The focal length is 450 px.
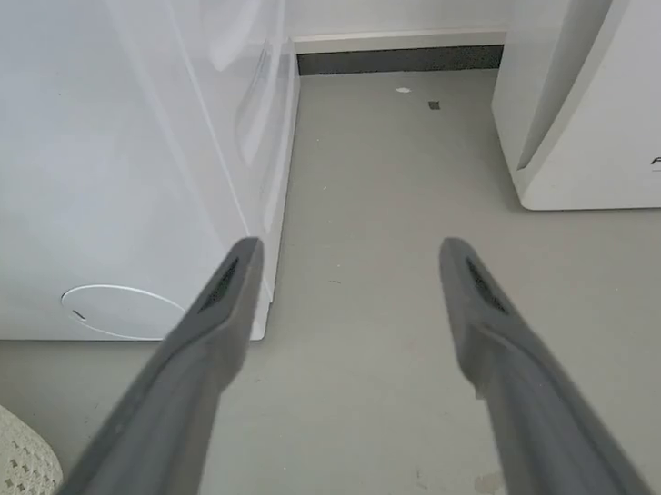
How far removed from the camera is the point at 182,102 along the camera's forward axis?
0.255 m

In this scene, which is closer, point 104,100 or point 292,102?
point 104,100

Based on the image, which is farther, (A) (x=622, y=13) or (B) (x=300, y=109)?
(B) (x=300, y=109)

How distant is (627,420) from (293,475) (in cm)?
31.2

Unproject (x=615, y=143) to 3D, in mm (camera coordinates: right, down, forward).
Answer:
(287, -106, 434)

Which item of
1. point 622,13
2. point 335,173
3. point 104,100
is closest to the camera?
point 104,100

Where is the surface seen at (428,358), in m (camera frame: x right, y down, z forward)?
(0.101, 0.113, 0.463)

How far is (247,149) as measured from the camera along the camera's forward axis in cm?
39.9

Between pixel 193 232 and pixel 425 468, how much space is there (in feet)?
0.953

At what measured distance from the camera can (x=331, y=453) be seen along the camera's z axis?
1.373ft

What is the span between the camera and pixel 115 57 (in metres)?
0.201

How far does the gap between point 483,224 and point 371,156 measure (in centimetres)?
19.0

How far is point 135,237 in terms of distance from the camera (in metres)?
0.316

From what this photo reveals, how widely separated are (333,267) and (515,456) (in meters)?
0.465

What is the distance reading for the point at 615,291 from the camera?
48.4 cm

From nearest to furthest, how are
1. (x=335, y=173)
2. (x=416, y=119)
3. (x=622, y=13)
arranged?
(x=622, y=13) → (x=335, y=173) → (x=416, y=119)

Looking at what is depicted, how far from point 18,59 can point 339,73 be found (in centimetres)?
63.6

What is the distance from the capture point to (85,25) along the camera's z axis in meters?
0.189

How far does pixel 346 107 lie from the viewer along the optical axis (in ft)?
2.360

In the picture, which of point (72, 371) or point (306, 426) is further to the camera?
point (72, 371)

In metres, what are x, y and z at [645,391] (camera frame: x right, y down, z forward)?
(0.302, 0.139, 0.422)

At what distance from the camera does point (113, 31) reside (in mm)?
191
